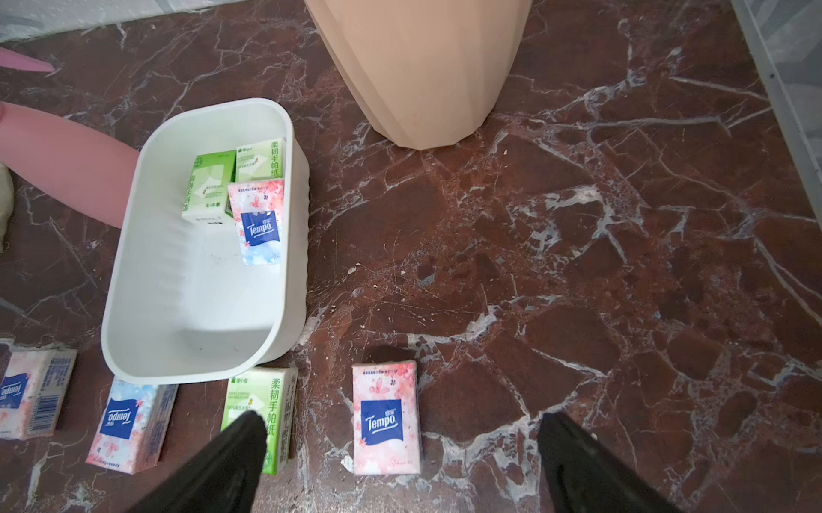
**Question:** Between the white storage box @ 204,316 and the image centre, which has the larger pixel x-coordinate, the centre or the object?
**Answer:** the centre

**Question:** Sharing only one half of the picture, right or left, which half would mostly leave out the white storage box @ 204,316?
**Answer:** right

